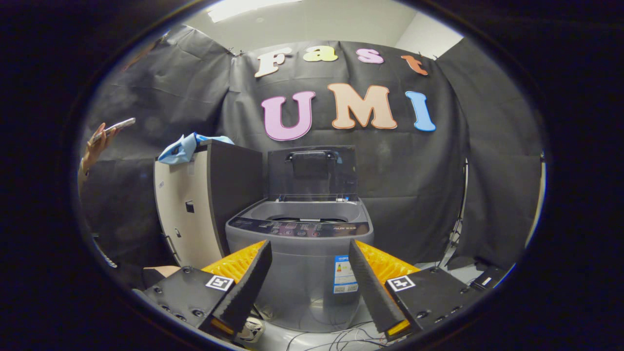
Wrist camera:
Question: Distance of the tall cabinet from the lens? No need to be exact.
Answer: Maybe 32 centimetres.

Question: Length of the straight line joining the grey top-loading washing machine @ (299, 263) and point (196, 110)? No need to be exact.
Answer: Best guess: 88 centimetres.

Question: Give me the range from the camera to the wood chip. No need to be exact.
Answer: I can't tell, because I don't see any wood chip.

